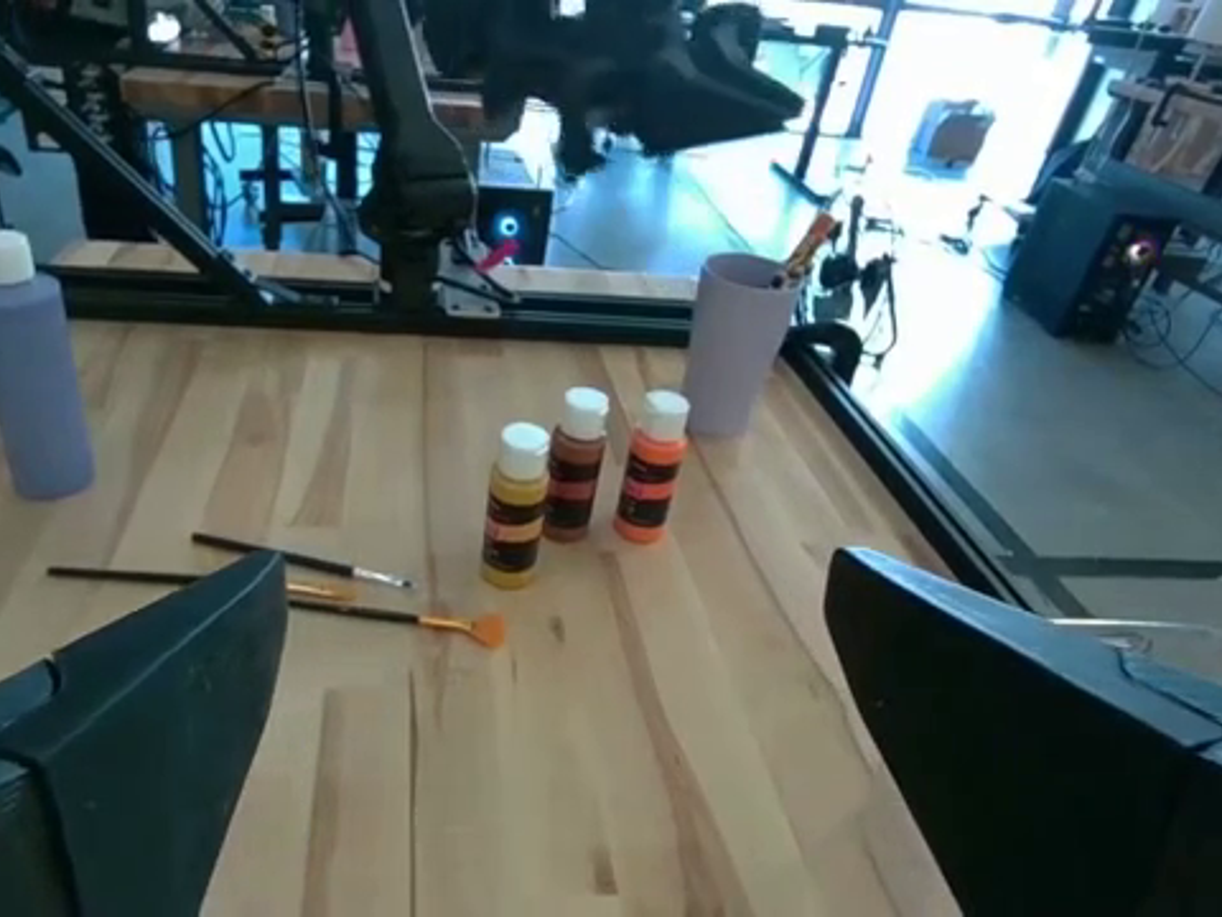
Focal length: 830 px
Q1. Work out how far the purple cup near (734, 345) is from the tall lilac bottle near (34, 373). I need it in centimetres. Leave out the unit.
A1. 47.1

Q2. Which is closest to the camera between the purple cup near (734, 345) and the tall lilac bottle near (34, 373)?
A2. tall lilac bottle

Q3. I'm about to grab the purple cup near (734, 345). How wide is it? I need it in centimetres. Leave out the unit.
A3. 6.5

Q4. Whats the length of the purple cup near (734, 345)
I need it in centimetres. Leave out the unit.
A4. 14.6

